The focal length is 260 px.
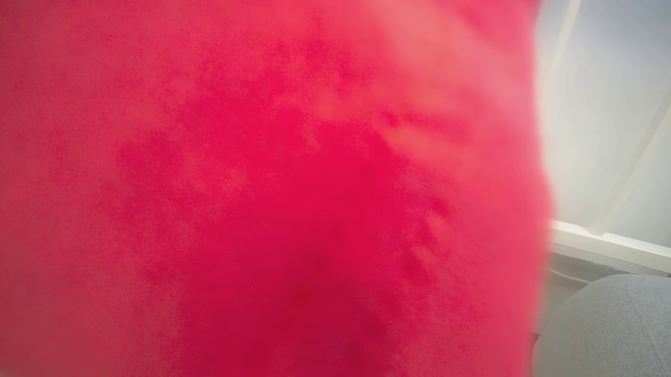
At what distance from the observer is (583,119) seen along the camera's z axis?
652 millimetres

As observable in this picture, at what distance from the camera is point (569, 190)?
72.4cm

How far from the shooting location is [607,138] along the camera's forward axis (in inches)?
25.05

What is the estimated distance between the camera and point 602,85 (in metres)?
0.605

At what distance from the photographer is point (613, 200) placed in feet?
1.600
